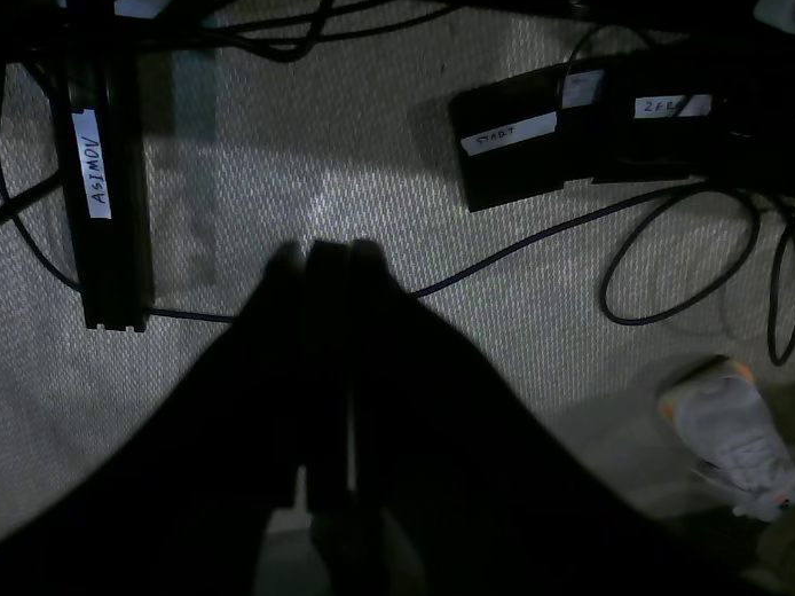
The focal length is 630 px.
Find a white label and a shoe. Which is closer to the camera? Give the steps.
White label: pixel (86, 128), depth ≈ 47.2 cm
Shoe: pixel (713, 406), depth ≈ 75.7 cm
Compare the depths: 47.2 < 75.7
Closer to the camera: white label
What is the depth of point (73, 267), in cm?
55.6
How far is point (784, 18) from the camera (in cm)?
45.5
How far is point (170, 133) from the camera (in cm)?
54.0
